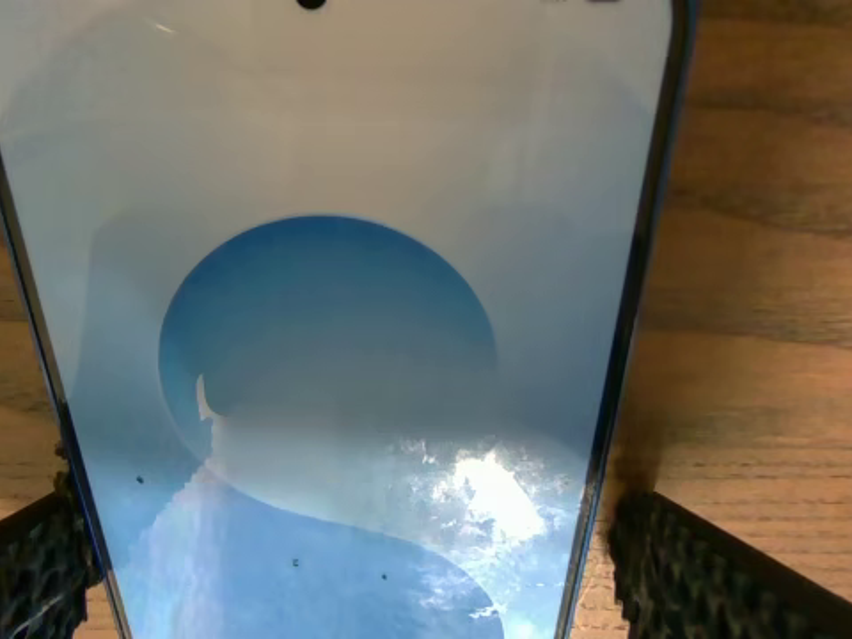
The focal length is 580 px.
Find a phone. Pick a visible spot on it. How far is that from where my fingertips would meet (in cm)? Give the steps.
Where the fingertips would meet: pixel (353, 524), depth ~ 9.5 cm
Phone: pixel (325, 187), depth ~ 6.4 cm
Ahead = object depth - fingertip depth = 6.4 - 9.5 = -3.1 cm
Right of the fingertips ~ -0.3 cm
Down from the fingertips ~ -4.8 cm
Distance = sqrt(ahead**2 + right**2 + down**2) = sqrt((-3.1)**2 + (-0.3)**2 + (-4.8)**2) = 5.7 cm
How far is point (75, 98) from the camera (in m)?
0.060
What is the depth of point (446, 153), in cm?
6.2
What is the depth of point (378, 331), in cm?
7.1
